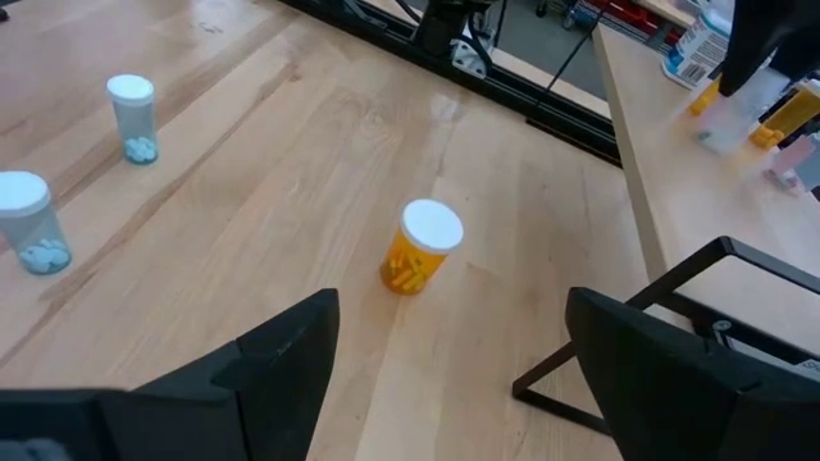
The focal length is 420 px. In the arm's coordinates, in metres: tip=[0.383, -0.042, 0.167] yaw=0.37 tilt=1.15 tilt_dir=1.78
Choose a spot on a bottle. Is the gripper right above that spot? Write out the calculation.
Bottle: pixel (30, 224)
Where the gripper would land: below the image
Gap right in the image ≈ -0.176 m
Gap up in the image ≈ 0.086 m
Image right, in the arm's axes = (cos(yaw), sin(yaw)) = (cos(0.37), sin(0.37)) = (0.932, 0.362)
Image up, in the arm's axes = (-sin(yaw), cos(yaw)) = (-0.362, 0.932)
Move = gap right × image right + gap up × image up = -0.176 × (0.932, 0.362) + 0.086 × (-0.362, 0.932) = (-0.195, 0.016) m
New position = tip + move = (0.383, -0.042) + (-0.195, 0.016) = (0.188, -0.026) m
Distance to move = √((-0.195)² + 0.016²) = 0.196 m
Lined up (within 0.02 m)? 0.196 ≥ 0.02, so no
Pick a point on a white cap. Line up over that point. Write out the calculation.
White cap: pixel (431, 223)
Where the gripper would land: below the image
Gap right in the image ≈ 0.040 m
Gap up in the image ≈ 0.142 m
Image right, in the arm's axes = (cos(yaw), sin(yaw)) = (cos(0.37), sin(0.37)) = (0.932, 0.362)
Image up, in the arm's axes = (-sin(yaw), cos(yaw)) = (-0.362, 0.932)
Move = gap right × image right + gap up × image up = 0.040 × (0.932, 0.362) + 0.142 × (-0.362, 0.932) = (-0.014, 0.147) m
New position = tip + move = (0.383, -0.042) + (-0.014, 0.147) = (0.369, 0.105) m
Distance to move = √((-0.014)² + 0.147²) = 0.148 m
Lined up already (within 0.02 m)? 0.148 ≥ 0.02, so no
